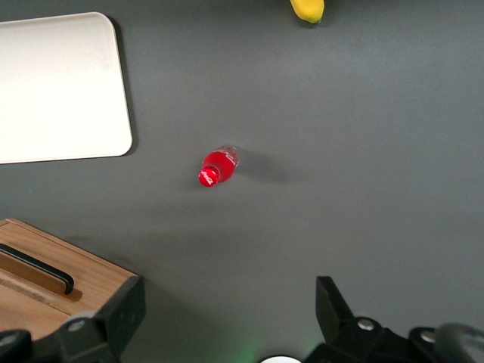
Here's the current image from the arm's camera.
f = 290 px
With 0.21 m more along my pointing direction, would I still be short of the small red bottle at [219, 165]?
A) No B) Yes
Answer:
B) Yes
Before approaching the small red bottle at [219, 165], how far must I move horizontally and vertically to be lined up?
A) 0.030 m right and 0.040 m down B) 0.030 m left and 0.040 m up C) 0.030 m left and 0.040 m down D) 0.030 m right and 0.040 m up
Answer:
B) 0.030 m left and 0.040 m up
